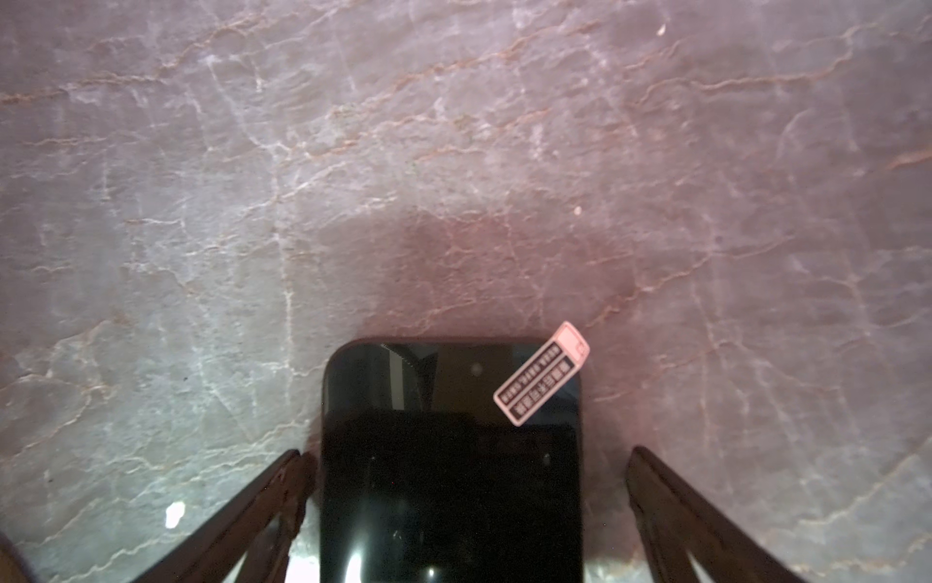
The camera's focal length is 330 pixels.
From the wrist camera view, how far is the phone at pixel (451, 490) from the fingertips in millimetres? Reply in plain English. Answer: From the fingertips, the distance to the phone at pixel (451, 490) comes to 6 millimetres.
